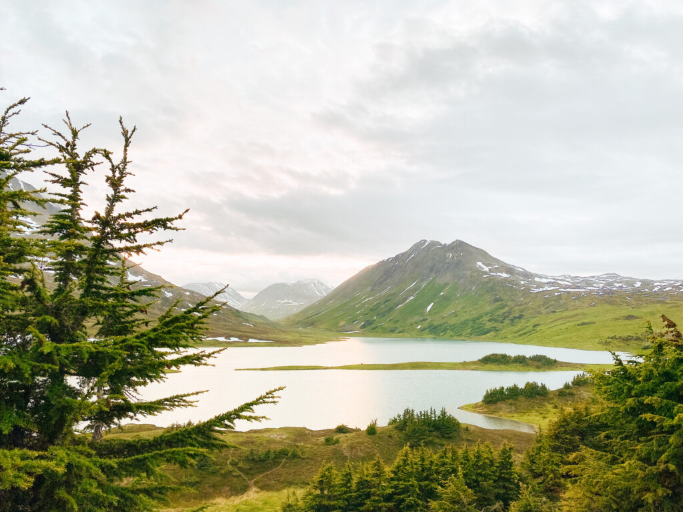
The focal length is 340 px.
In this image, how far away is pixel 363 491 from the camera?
23.4 metres

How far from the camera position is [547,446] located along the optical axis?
28.2m

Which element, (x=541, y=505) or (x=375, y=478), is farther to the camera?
(x=375, y=478)

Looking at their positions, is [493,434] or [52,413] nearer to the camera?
[52,413]

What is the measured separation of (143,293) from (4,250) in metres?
3.37

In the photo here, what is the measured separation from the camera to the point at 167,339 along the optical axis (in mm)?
8672

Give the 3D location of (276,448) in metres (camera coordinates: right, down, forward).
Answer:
(-8.01, 23.70, 41.44)

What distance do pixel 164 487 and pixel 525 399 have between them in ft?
264

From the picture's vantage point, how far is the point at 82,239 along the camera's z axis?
32.6ft

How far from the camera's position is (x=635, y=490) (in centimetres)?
1416

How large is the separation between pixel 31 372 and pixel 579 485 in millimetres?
22497

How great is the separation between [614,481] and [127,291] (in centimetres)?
2076

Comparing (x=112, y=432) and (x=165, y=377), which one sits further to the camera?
(x=112, y=432)

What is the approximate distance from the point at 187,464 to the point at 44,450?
3.41 m

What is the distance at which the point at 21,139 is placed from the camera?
10.3 metres

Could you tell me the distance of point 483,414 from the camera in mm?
67125

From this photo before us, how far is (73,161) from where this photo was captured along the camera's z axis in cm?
994

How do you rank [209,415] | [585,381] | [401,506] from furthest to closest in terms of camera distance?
1. [585,381]
2. [209,415]
3. [401,506]

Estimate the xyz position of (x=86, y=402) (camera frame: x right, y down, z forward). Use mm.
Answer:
(-5822, 3341, 7680)

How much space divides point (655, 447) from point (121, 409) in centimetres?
2010

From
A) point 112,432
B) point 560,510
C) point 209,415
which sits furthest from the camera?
point 209,415

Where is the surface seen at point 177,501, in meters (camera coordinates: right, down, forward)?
(-15.06, 22.52, 30.83)

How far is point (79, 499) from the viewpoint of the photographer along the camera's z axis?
7.41 meters
